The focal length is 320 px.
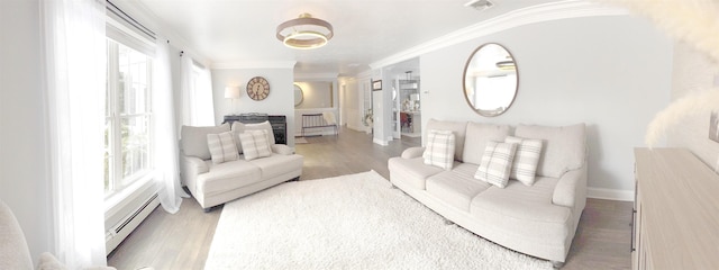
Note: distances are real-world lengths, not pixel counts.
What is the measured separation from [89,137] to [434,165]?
302 centimetres

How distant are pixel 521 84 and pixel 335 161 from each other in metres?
3.44

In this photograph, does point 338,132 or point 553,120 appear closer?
point 553,120

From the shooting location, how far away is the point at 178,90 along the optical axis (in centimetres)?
444

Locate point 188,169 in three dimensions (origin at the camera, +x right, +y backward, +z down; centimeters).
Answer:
(-205, -380, 41)

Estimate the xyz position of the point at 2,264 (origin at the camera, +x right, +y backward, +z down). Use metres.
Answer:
(-1.28, -1.14, 0.47)

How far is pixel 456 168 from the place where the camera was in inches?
137

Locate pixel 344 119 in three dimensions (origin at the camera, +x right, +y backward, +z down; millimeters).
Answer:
(-618, -12938, -618)

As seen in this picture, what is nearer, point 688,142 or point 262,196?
point 688,142

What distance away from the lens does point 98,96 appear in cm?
219

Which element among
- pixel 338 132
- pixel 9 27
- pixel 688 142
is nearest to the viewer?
pixel 9 27

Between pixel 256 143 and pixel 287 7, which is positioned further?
pixel 256 143

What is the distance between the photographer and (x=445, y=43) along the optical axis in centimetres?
482

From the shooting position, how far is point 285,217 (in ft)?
10.3

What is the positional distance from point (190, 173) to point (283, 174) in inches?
43.5

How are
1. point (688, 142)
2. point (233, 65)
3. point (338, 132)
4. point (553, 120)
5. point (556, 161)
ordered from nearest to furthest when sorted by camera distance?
point (688, 142)
point (556, 161)
point (553, 120)
point (233, 65)
point (338, 132)

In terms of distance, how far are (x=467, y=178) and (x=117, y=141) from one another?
3326 millimetres

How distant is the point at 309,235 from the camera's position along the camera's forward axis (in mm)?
2723

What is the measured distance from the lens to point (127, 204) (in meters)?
2.86

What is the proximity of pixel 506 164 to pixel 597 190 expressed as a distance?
142cm

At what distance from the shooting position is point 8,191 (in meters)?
1.68

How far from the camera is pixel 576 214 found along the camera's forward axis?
2496mm

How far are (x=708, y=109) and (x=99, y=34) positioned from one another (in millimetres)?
2957
